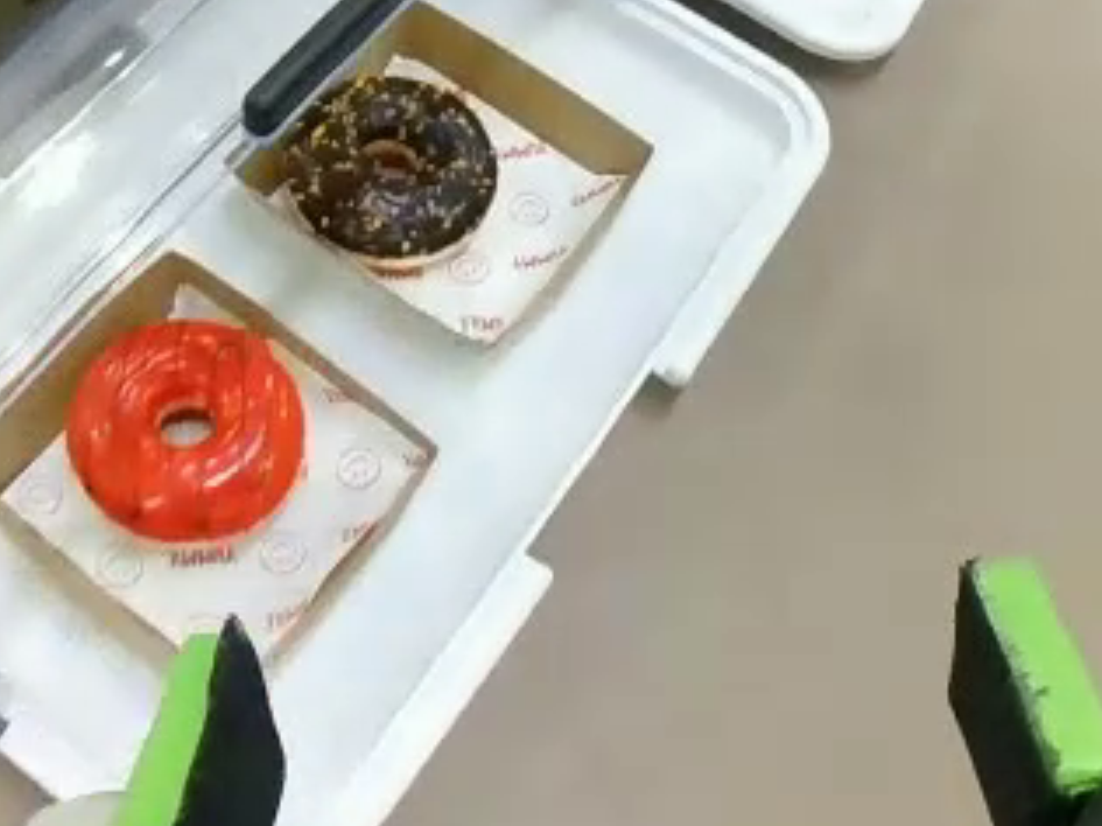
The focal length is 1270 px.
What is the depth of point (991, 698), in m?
0.12
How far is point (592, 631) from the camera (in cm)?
49.0
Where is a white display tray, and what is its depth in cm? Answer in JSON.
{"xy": [407, 635], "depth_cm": 46.7}
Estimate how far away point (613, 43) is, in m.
0.62
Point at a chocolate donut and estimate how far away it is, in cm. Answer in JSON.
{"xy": [393, 162], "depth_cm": 55.3}
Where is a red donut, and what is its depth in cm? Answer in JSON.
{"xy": [166, 488], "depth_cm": 45.7}
